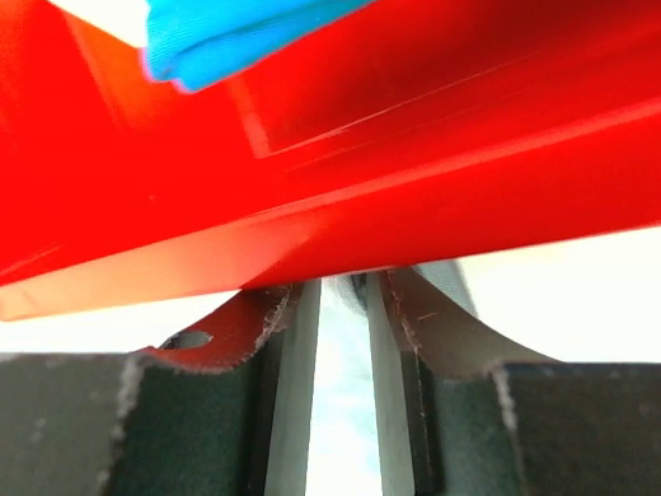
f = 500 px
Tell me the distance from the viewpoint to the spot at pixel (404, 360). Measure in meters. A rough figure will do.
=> 0.07
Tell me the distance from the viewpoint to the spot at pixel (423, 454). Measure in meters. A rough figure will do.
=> 0.06
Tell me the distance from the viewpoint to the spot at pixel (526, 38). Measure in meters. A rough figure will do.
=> 0.12
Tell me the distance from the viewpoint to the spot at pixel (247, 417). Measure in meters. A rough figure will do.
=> 0.06
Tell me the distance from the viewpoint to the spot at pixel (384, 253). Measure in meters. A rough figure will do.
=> 0.08
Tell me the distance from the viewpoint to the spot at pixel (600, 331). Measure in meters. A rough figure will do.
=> 0.14
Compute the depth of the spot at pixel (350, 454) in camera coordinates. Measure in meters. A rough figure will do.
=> 0.21
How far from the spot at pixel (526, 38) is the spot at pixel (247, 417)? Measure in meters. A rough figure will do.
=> 0.11
